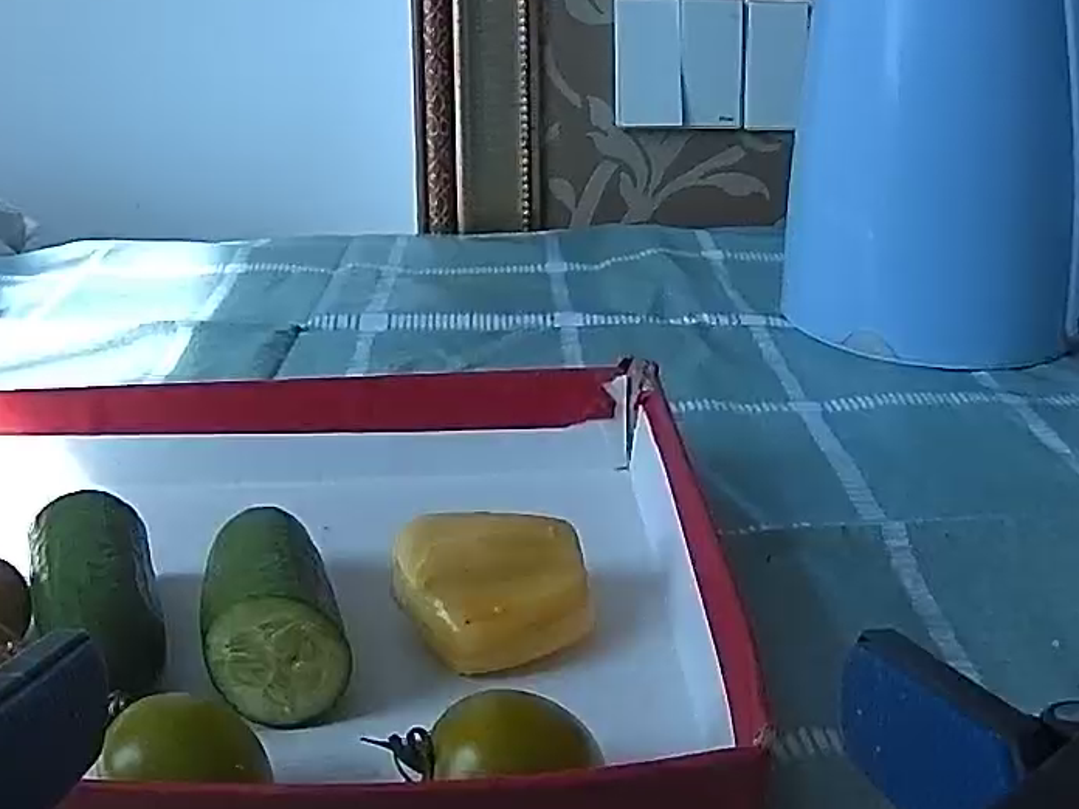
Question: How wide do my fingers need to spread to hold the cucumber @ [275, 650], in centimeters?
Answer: 3.2 cm

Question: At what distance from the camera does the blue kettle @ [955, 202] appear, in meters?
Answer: 0.462 m

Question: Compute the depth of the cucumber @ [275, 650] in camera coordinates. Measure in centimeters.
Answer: 25.4 cm

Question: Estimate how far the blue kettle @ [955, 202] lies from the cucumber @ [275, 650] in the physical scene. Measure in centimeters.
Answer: 35.1 cm

